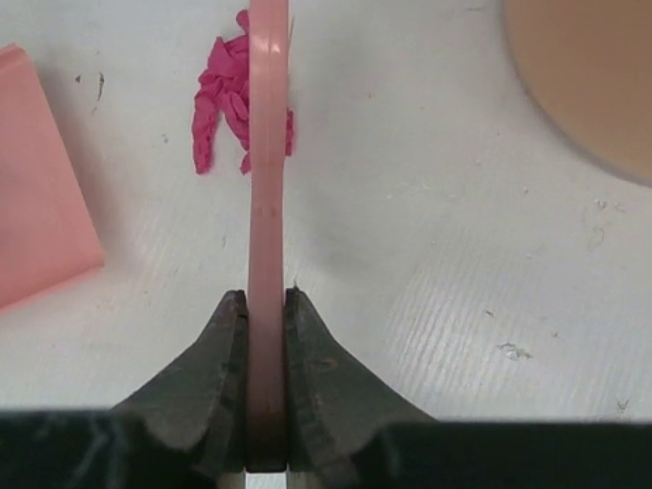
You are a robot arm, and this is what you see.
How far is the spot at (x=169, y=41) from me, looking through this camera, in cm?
36.9 cm

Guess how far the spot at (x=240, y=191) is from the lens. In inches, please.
14.1 in

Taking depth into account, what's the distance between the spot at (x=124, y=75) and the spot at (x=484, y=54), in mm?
218 mm

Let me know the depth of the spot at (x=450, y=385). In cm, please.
34.1 cm

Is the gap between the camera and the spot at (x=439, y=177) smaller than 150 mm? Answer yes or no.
No

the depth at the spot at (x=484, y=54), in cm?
35.5 cm

